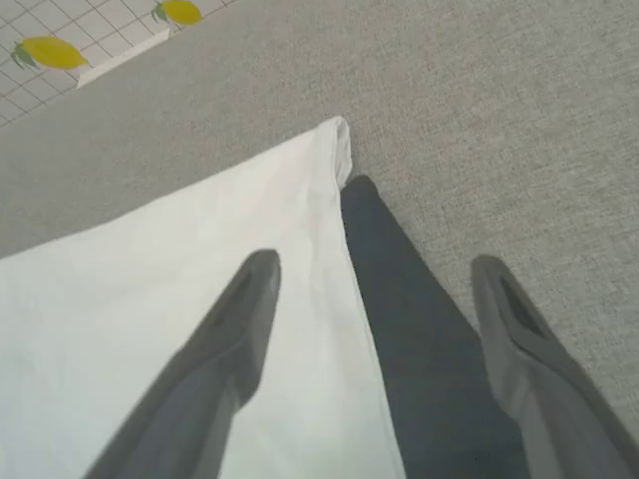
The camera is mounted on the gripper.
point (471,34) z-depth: 210 mm
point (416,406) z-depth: 144 mm
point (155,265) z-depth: 229 mm
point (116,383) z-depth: 210 mm
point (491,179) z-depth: 170 mm
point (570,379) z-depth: 71 mm
